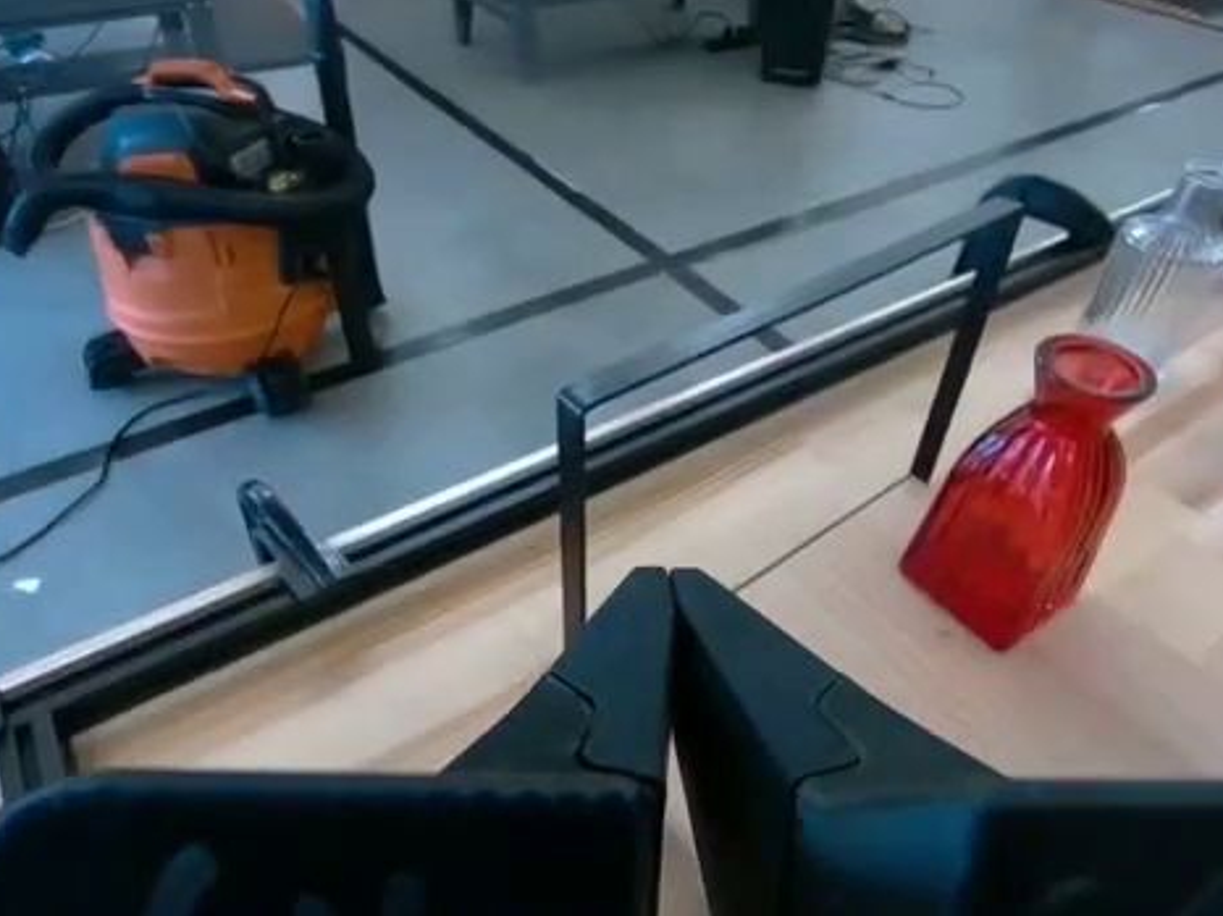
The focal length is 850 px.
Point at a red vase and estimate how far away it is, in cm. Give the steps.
Pixel: (998, 557)
Edge pixels: (964, 621), (1119, 347)
Apparent size = sqrt((1119 - 964)**2 + (621 - 347)**2) = 315 px
Physical size ~ 11.5 cm
Depth = focal length * physical size / apparent size = 850 * 11.5 / 315 = 31.0 cm
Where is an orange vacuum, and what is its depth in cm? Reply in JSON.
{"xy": [229, 190], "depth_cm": 155.1}
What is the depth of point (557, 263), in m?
2.331
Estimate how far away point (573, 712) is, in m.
0.066
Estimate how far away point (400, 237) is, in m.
2.425
